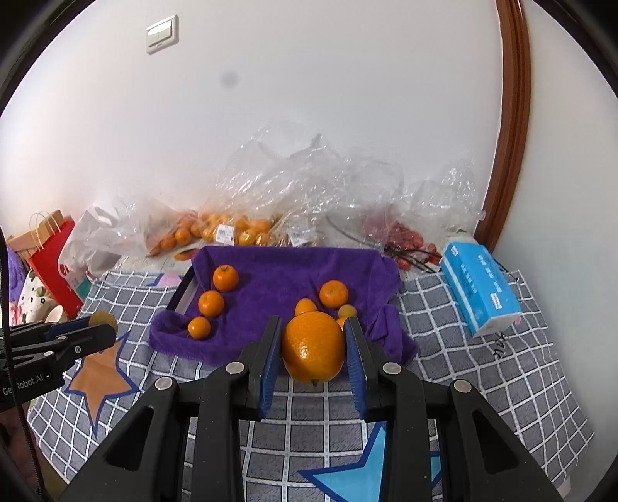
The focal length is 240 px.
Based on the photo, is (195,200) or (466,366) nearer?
(466,366)

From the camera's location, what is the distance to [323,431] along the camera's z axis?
21.4cm

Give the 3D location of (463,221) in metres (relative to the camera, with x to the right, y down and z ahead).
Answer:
(0.341, -0.096, 0.460)

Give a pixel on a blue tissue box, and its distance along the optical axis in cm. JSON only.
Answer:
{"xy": [479, 290], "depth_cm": 28.1}

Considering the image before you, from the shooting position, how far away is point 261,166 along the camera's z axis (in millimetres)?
420

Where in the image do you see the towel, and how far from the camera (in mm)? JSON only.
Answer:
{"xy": [278, 278], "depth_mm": 398}

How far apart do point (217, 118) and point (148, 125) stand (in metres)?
0.194

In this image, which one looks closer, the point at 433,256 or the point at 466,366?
the point at 466,366

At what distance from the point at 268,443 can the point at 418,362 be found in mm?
212

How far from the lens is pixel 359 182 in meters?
0.344

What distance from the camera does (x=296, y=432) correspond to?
21.5 cm

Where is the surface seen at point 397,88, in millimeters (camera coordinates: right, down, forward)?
(168, -351, 363)

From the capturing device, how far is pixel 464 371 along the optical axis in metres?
0.241

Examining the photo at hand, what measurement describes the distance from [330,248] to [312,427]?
0.918 ft

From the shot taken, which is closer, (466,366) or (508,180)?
(466,366)

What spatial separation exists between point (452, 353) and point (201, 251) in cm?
44.3

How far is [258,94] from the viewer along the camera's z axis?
38.1 cm

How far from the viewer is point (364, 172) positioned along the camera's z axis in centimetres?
32.5

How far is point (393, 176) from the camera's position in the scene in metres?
0.314
